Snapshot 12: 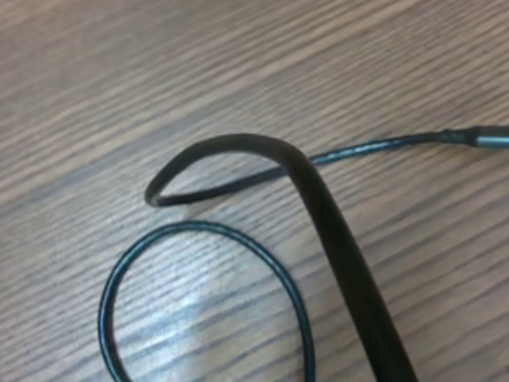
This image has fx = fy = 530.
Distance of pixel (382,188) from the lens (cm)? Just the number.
25.5
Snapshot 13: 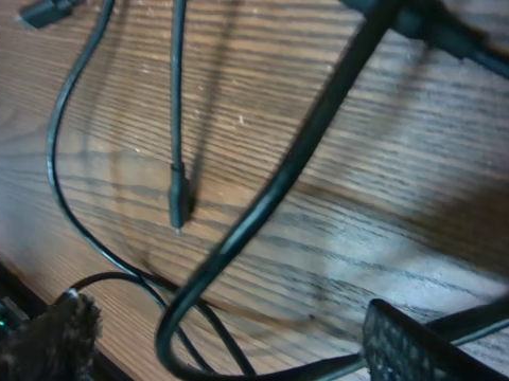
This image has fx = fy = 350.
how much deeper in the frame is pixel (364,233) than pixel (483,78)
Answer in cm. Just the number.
3.2
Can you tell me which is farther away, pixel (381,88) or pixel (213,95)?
pixel (213,95)
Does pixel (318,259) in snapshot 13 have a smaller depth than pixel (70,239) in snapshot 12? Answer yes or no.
yes
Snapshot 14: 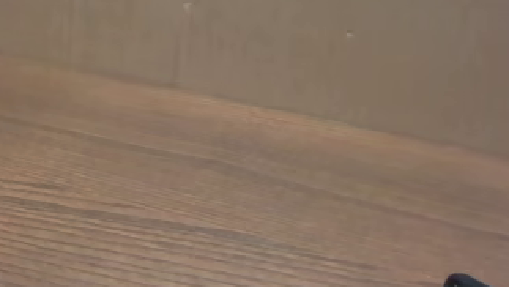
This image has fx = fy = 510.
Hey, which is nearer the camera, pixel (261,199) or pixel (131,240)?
pixel (131,240)
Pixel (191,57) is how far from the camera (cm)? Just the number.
62.7
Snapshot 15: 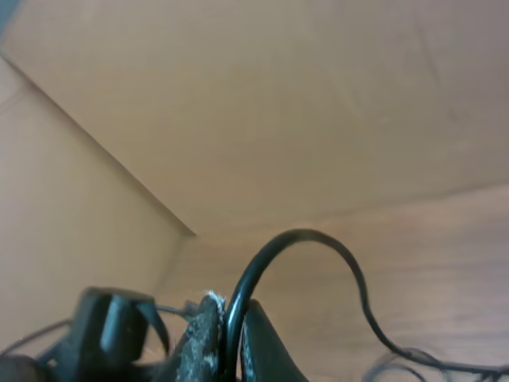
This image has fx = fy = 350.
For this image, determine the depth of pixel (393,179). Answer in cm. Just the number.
72.5
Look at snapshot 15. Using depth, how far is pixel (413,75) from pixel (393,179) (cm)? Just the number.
24.0
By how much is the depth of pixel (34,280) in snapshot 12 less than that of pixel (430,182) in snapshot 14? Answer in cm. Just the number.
29.3
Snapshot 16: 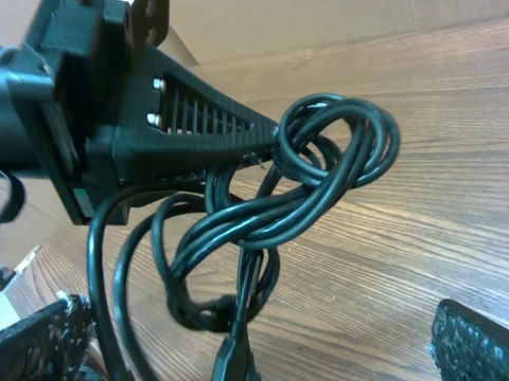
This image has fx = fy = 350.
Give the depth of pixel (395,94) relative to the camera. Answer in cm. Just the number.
54.3
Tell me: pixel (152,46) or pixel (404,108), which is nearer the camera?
pixel (152,46)
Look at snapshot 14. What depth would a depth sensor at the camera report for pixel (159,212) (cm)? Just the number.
41.8
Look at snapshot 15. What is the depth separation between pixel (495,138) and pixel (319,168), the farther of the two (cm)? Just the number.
17.6
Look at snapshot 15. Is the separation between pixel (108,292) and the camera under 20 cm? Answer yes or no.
no
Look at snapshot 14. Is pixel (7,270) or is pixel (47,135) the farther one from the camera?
pixel (47,135)
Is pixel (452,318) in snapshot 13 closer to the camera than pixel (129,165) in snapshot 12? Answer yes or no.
yes
